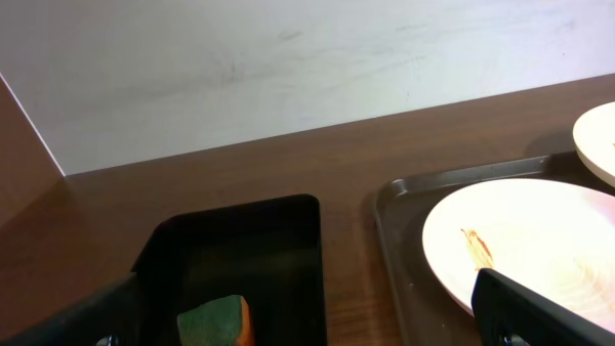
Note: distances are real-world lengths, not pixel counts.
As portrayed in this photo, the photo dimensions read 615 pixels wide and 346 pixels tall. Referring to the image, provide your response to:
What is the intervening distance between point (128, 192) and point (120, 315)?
54.7 cm

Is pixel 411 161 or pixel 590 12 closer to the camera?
pixel 411 161

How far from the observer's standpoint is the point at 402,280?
0.294m

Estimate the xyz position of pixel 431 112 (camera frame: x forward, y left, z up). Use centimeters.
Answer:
(58.3, -21.8, 10.7)

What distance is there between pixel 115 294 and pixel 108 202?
1.806 feet

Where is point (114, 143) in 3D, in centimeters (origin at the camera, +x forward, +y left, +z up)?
(65.8, 38.1, 5.8)

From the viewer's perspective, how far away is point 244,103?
0.608m

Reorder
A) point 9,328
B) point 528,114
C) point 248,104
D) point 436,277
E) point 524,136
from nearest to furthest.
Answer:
point 436,277 < point 9,328 < point 524,136 < point 528,114 < point 248,104

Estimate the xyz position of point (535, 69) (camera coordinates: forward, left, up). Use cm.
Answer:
(56.2, -39.4, 17.9)

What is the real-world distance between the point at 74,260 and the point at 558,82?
2.638 feet

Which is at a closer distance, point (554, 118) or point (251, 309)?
point (251, 309)

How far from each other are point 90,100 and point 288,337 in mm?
579

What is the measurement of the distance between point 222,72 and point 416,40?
332mm

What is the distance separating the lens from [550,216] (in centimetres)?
31.7

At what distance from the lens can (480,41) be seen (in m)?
0.542

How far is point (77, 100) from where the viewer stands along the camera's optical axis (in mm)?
613

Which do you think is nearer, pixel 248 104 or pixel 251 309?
pixel 251 309

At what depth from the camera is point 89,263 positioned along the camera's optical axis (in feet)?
1.367

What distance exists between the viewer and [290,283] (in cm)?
31.7

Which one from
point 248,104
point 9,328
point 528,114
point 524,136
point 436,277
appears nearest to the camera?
point 436,277

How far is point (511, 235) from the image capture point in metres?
0.308

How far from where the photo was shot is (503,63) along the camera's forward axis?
0.560m

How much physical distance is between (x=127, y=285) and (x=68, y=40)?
0.641m
